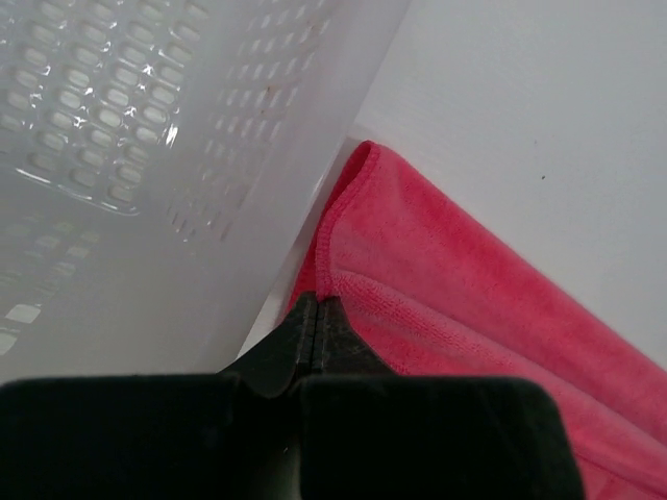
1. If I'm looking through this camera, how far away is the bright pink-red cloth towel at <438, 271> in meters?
Roughly 0.232 metres
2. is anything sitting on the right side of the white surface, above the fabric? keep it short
no, just a tiny dark speck
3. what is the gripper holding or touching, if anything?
the edge of a pink-red cloth
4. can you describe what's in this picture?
a dark gripper reaches in from the bottom edge, with its tips at a bright pink-red cloth lying on a white surface. a translucent white plastic basket with rows of small holes fills the upper left.
